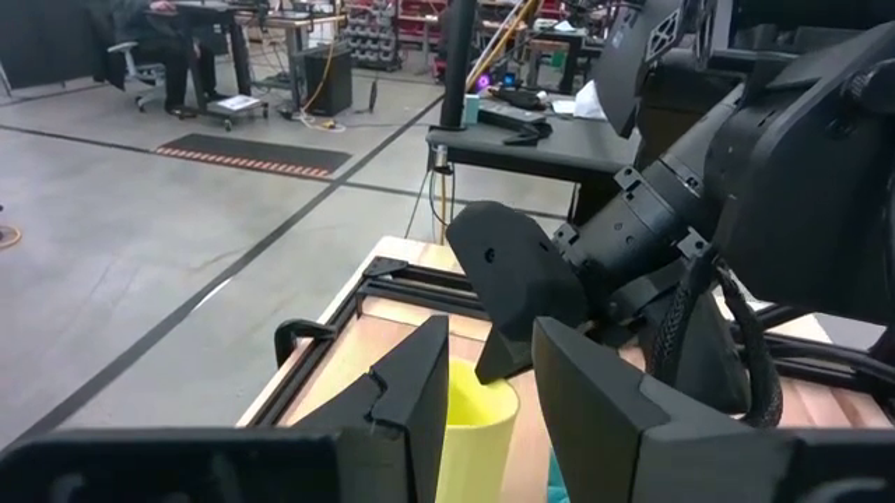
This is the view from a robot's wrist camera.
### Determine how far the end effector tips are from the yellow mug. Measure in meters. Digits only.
0.170

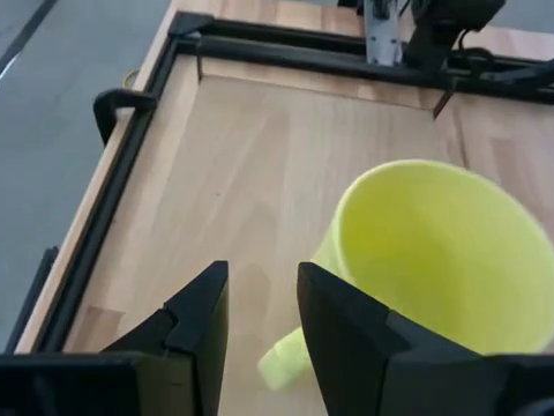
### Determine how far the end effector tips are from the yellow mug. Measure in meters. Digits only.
0.096

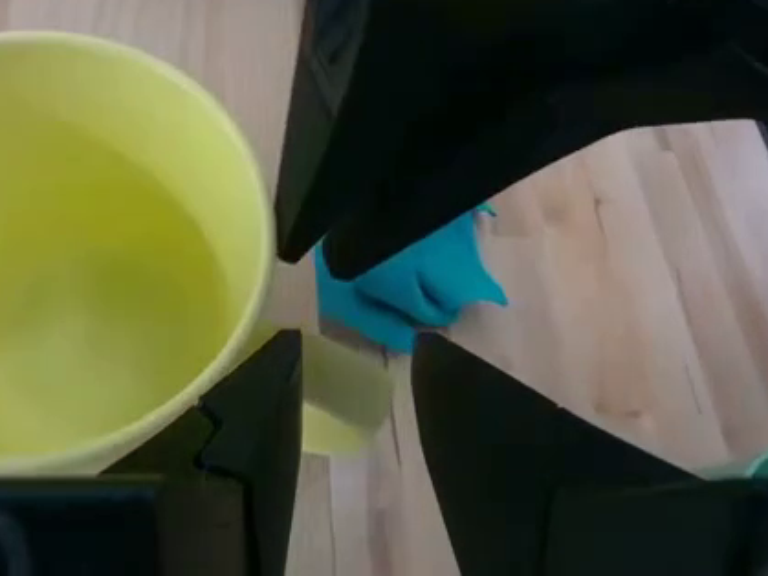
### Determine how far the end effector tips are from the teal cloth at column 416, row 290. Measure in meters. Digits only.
0.238

